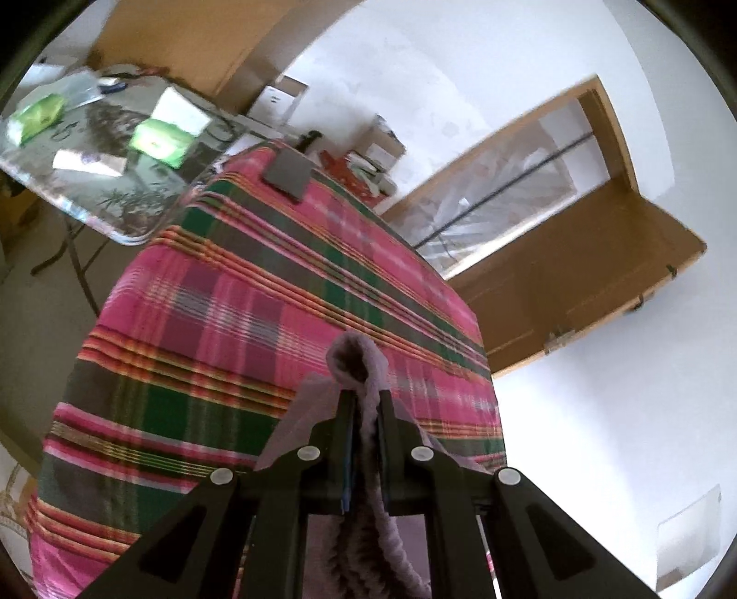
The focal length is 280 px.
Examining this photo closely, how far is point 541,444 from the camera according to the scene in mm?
1191

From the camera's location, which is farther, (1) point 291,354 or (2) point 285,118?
(2) point 285,118

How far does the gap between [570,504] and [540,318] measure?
0.993 metres

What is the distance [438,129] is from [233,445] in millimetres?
1489

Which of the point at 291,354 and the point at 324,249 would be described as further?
the point at 324,249

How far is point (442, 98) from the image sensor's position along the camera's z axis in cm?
100.2

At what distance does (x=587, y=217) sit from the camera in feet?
4.339

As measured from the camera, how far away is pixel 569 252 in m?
1.323

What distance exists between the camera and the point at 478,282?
1.850 m

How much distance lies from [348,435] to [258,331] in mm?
201

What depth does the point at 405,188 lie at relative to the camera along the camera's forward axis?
1.398m

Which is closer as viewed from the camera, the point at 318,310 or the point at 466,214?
the point at 318,310

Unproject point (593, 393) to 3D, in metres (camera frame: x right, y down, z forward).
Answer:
(1.193, 0.368, 1.088)

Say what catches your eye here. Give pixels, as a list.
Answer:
- glass-topped bench [106, 152]

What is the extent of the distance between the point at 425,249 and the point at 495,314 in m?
0.761

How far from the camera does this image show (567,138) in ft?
3.904

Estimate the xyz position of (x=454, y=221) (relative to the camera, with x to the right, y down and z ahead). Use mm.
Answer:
(627, -708, 1821)

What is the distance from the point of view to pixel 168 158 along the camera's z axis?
0.368 meters
